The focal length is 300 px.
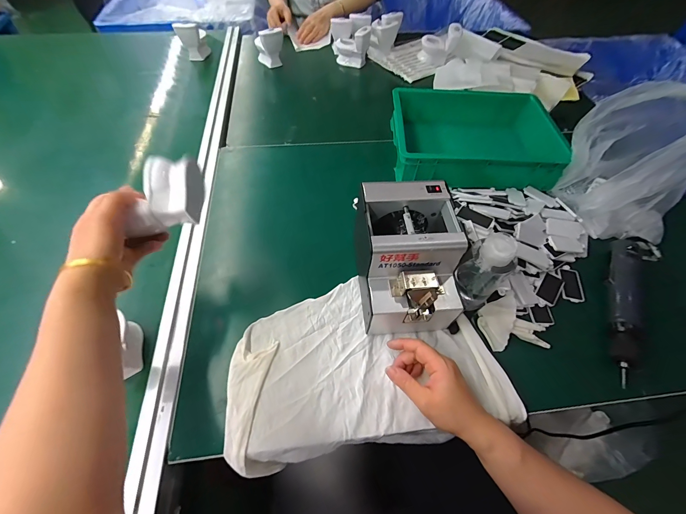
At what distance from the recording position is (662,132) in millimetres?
541

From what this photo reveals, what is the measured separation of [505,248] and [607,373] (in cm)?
24.1

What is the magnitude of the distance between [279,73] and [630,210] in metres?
0.920

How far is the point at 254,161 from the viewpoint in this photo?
0.651 meters

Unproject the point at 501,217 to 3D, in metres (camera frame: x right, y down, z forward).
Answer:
(0.276, -0.069, 0.522)

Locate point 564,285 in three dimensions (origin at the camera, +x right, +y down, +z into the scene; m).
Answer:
(0.372, 0.048, 0.503)

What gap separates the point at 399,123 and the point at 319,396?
0.528 meters

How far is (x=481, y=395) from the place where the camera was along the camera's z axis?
411mm

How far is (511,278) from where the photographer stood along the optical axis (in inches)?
19.46

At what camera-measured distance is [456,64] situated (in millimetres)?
868

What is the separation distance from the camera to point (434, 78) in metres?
0.858

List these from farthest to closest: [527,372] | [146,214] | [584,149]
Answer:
[584,149] → [527,372] → [146,214]

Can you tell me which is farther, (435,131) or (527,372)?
(435,131)

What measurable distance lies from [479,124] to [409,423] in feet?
2.269

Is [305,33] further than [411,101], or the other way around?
[305,33]

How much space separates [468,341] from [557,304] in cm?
16.7

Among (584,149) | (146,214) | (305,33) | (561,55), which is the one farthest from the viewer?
(305,33)

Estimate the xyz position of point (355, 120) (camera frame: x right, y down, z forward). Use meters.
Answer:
(0.034, -0.376, 0.824)

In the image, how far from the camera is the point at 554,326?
0.462m

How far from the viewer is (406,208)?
42.8cm

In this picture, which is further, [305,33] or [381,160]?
[305,33]

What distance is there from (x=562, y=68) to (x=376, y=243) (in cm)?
92.2

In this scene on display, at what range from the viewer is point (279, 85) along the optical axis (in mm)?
892
